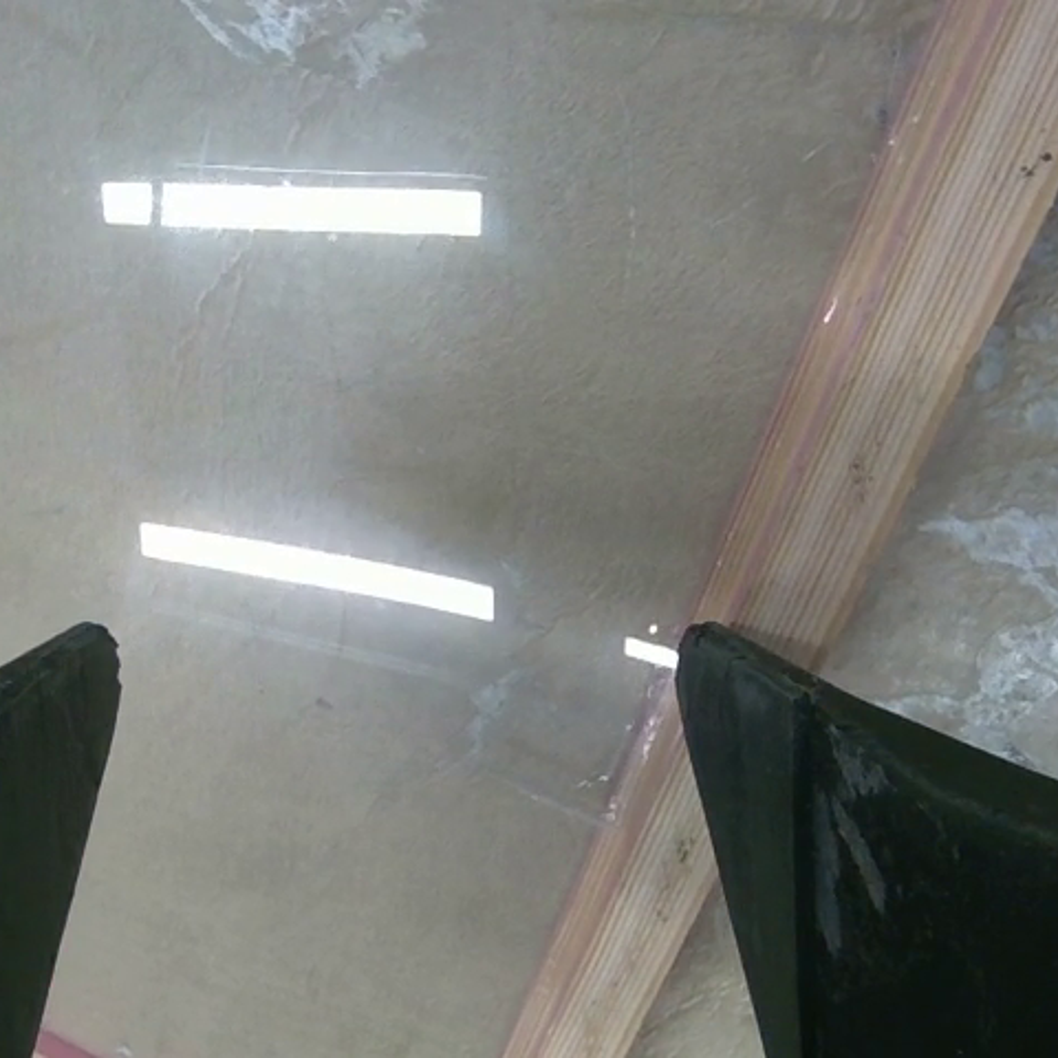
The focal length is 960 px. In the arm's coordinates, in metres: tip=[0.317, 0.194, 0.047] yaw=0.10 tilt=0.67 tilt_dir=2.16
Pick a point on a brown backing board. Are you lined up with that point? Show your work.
Brown backing board: at (1023, 56)
Going straight down, the gripper lands at: (467, 567)
Gap right in the picture ≈ 0.076 m
Gap up in the picture ≈ 0.082 m
Picture right, in the arm's axes = (cos(yaw), sin(yaw)) = (cos(0.10), sin(0.10)) = (0.995, 0.100)
Picture up, in the arm's axes = (-sin(yaw), cos(yaw)) = (-0.100, 0.995)
Move = gap right × picture right + gap up × picture up = 0.076 × (0.995, 0.100) + 0.082 × (-0.100, 0.995) = (0.067, 0.089) m
Goal = tip + move = (0.317, 0.194) + (0.067, 0.089) = (0.384, 0.283) m
Distance to move = √(0.067² + 0.089²) = 0.111 m
Lined up (within 0.02 m)? 0.111 ≥ 0.02, so no
